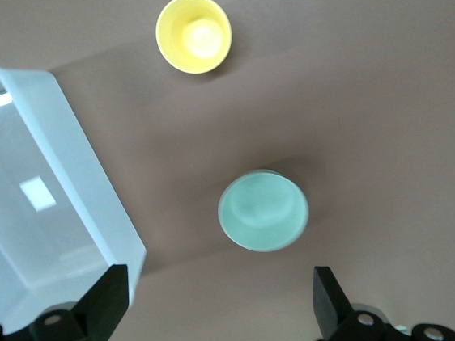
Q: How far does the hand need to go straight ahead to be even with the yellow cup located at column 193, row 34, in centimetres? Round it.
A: 25 cm
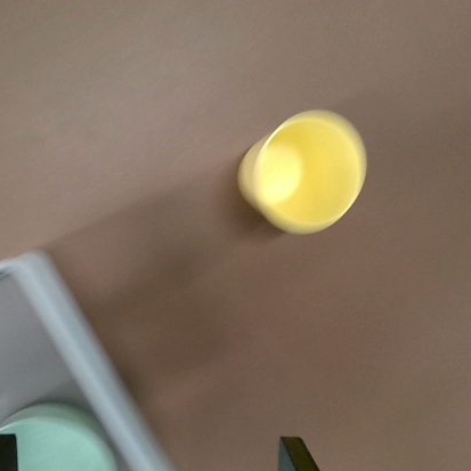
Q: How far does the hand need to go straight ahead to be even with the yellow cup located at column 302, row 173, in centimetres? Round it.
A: 22 cm
